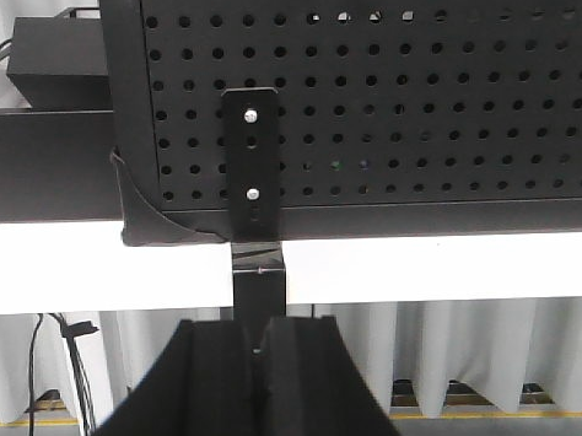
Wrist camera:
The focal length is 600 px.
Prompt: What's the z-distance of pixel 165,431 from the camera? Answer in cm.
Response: Roughly 7.8 cm.

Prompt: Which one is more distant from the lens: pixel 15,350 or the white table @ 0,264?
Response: Pixel 15,350.

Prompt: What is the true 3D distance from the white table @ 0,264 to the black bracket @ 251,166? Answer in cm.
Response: Roughly 15.7 cm.

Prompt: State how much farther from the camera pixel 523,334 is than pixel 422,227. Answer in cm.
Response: Roughly 91.1 cm.

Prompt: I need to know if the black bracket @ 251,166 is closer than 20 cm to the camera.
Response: Nope.

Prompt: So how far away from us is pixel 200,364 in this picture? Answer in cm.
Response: Roughly 9.7 cm.

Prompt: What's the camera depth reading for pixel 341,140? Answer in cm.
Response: Roughly 33.5 cm.

